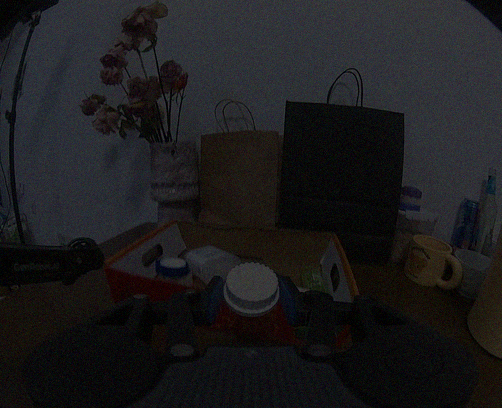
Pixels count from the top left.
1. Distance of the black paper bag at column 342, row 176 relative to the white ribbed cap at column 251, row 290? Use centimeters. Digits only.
37
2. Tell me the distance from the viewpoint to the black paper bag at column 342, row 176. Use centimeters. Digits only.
43
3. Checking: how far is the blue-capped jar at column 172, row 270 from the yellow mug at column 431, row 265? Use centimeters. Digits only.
46
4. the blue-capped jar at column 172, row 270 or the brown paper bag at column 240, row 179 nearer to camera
blue-capped jar
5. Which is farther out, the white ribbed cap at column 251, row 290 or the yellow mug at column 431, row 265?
yellow mug
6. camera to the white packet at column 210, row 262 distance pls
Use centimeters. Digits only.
37
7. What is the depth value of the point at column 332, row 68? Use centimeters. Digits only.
46
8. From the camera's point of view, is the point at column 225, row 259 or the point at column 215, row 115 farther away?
point at column 215, row 115
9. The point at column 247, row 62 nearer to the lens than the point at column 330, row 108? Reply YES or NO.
NO
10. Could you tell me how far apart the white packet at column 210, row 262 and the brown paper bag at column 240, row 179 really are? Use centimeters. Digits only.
25
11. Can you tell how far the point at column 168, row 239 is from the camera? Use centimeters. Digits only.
44
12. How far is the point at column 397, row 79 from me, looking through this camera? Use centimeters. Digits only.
42
